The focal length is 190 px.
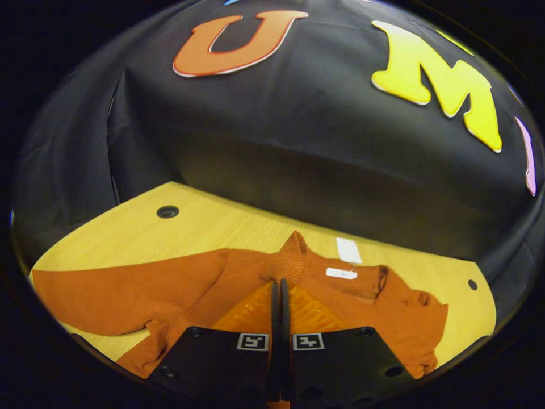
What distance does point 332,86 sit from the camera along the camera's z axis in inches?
9.10

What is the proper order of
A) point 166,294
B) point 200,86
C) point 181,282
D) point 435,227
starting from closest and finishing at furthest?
point 166,294 → point 181,282 → point 200,86 → point 435,227

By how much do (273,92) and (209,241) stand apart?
324 millimetres

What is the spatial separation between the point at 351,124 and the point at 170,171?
467 mm

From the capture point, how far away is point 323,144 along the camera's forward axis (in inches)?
11.49

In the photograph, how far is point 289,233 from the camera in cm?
37.7

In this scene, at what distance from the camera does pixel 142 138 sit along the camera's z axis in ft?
1.25

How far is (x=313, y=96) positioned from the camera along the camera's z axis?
25.1cm

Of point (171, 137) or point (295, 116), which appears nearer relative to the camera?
point (295, 116)

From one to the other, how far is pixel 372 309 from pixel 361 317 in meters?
0.03

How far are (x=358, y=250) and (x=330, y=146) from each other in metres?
0.26

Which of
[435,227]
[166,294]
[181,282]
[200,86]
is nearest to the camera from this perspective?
[166,294]

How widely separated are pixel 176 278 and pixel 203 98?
36.3cm

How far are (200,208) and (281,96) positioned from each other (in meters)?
0.32

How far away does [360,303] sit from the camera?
0.678 feet

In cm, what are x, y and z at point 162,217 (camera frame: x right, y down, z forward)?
(-23.9, 3.1, 34.1)

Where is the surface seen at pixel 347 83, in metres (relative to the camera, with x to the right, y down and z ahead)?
(0.123, -0.234, 0.221)

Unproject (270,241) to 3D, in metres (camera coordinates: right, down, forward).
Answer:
(-0.004, 0.080, 0.344)

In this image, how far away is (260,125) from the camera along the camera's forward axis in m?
0.30

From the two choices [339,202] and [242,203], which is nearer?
[339,202]

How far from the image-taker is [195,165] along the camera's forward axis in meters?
0.40

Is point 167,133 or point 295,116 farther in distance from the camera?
point 167,133

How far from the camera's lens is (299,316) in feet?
0.28
